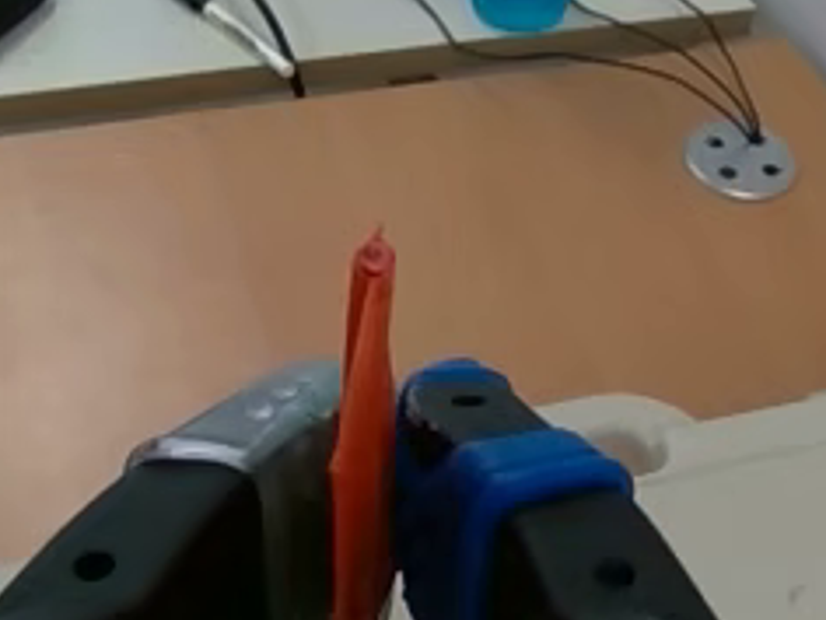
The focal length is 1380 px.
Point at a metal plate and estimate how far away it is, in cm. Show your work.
Pixel: (743, 169)
Endpoints: (686, 149), (795, 174)
Span in the image = √((795 − 686)² + (174 − 149)²) = 112 px
Actual span ≈ 7.3 cm
Depth = focal length × actual span ÷ span in the image = 1380 × 7.3 ÷ 112 = 89.9 cm
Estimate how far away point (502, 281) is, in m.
0.81
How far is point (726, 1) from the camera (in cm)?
99.0
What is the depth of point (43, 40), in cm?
88.5
